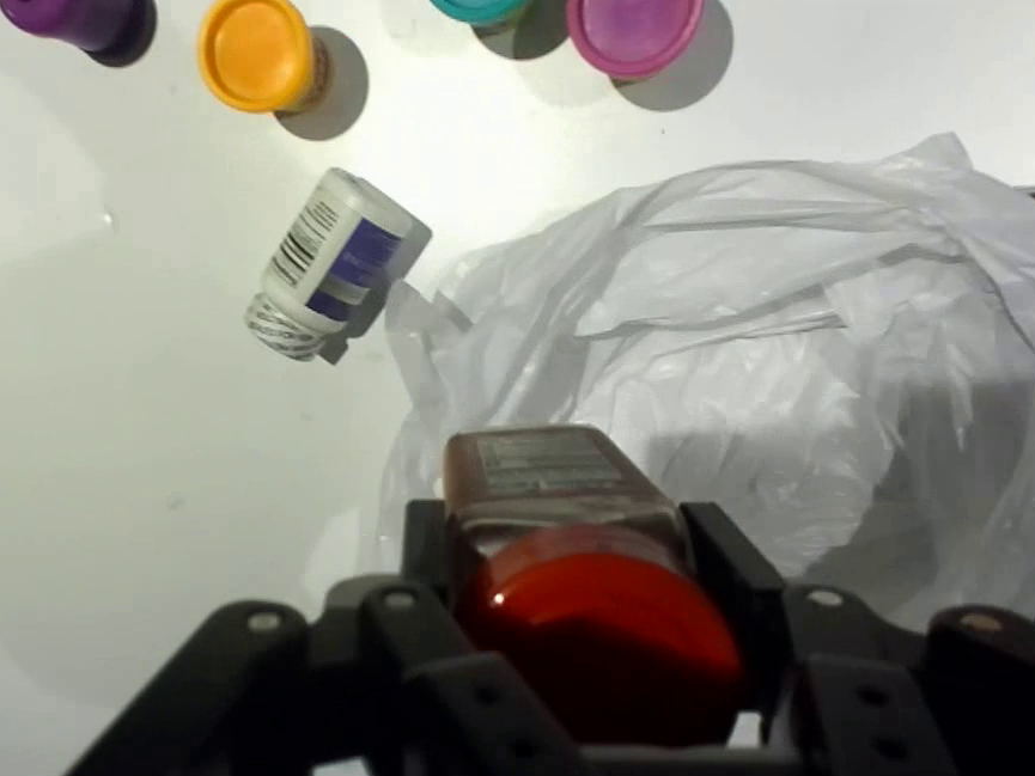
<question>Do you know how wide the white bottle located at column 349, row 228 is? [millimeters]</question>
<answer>46 mm</answer>
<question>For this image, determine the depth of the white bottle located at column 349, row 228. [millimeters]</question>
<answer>387 mm</answer>
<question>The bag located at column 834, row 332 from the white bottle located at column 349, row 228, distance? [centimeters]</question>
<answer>21.2 cm</answer>
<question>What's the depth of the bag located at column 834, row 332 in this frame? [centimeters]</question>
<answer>37.1 cm</answer>
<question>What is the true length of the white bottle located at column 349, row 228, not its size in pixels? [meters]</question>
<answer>0.086 m</answer>
